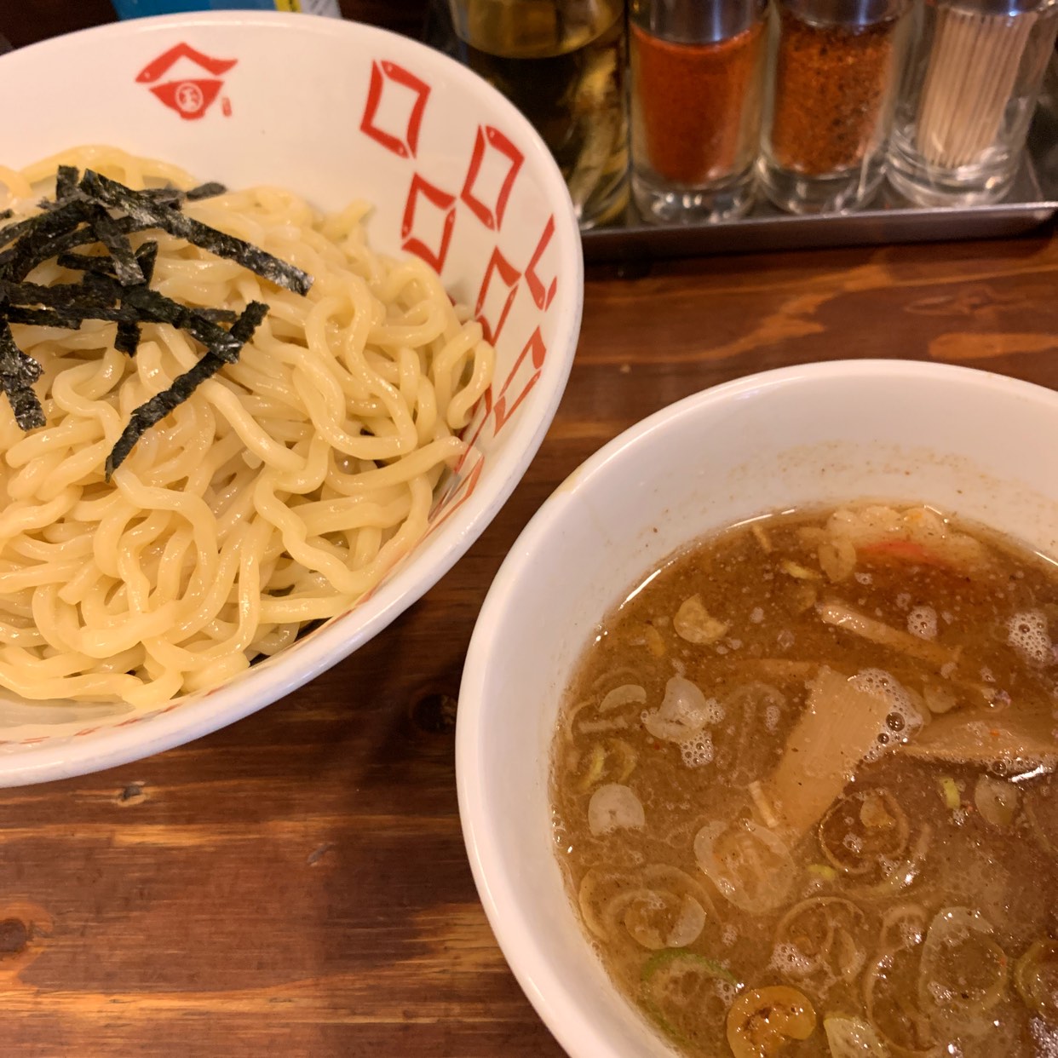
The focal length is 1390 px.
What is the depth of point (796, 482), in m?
0.306
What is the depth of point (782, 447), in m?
0.298
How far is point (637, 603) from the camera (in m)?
0.306
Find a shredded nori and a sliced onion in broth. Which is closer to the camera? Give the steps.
Shredded nori: pixel (192, 231), depth ≈ 32.5 cm
Sliced onion in broth: pixel (744, 864), depth ≈ 27.7 cm
Comparison: 27.7 < 32.5
Closer: sliced onion in broth
